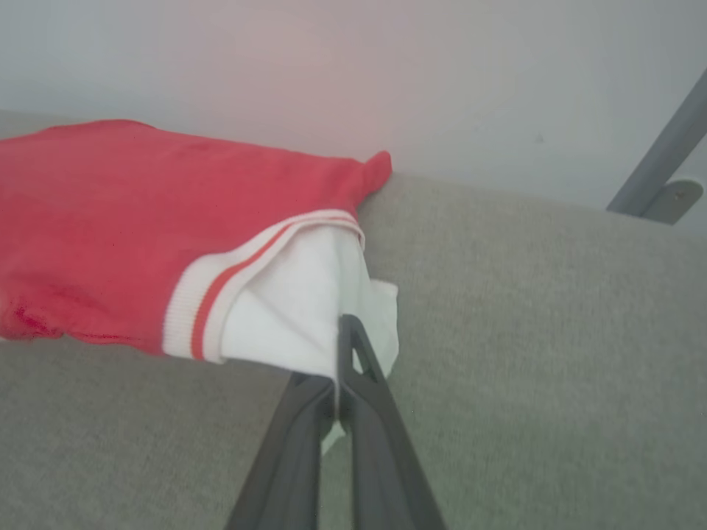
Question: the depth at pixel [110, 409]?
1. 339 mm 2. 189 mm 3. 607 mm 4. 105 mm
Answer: 2.

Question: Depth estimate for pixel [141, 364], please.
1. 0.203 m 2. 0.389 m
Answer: 1.

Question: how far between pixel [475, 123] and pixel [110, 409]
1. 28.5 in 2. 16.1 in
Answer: 2.

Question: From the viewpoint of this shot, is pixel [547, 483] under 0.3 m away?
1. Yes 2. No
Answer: 1.

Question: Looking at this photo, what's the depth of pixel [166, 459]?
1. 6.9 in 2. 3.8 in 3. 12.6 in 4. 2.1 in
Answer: 1.

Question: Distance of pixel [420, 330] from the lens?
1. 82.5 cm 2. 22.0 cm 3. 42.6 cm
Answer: 2.

